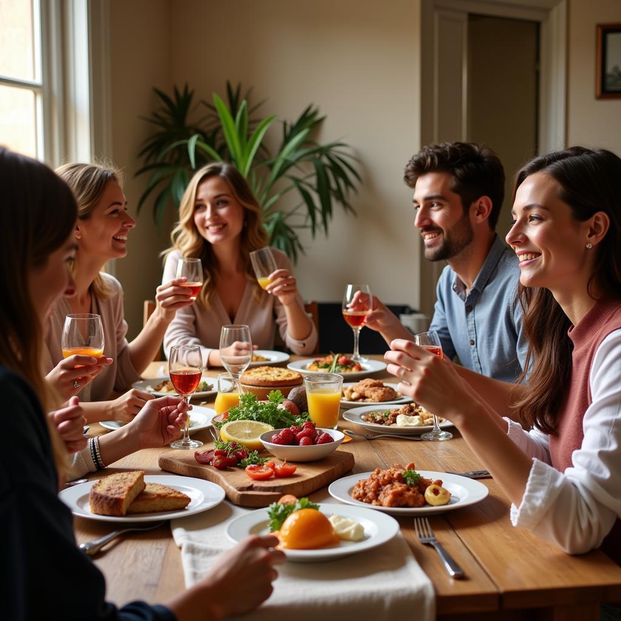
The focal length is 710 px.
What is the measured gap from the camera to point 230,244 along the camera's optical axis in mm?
3484

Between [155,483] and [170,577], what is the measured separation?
1.11 feet

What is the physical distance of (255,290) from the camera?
3414 mm

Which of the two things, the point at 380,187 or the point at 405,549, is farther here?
the point at 380,187

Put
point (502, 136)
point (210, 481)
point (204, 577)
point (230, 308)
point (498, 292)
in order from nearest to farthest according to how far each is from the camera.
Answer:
point (204, 577), point (210, 481), point (498, 292), point (230, 308), point (502, 136)

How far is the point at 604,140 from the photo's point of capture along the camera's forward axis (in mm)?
5391

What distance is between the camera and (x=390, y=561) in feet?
3.75

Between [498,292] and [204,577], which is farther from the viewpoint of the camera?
[498,292]

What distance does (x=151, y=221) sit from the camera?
4738mm

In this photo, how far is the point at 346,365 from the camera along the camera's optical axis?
271 cm

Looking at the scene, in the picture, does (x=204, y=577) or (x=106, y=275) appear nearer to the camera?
(x=204, y=577)

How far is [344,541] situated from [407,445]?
2.19 ft

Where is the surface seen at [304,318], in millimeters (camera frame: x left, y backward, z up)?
(29, -3252, -35)

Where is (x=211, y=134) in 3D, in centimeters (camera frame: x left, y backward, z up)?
(67, -480, 119)

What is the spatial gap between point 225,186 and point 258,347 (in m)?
0.80

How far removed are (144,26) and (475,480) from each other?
12.6 ft

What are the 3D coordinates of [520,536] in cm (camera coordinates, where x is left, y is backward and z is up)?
(-37, -126, -40)

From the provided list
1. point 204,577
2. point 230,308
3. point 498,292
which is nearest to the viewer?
point 204,577

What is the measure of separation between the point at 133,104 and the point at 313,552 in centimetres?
377

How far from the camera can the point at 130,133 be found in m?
4.30

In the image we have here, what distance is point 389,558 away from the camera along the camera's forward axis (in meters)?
1.16

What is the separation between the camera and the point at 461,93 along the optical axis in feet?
16.9

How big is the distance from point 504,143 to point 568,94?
1199mm
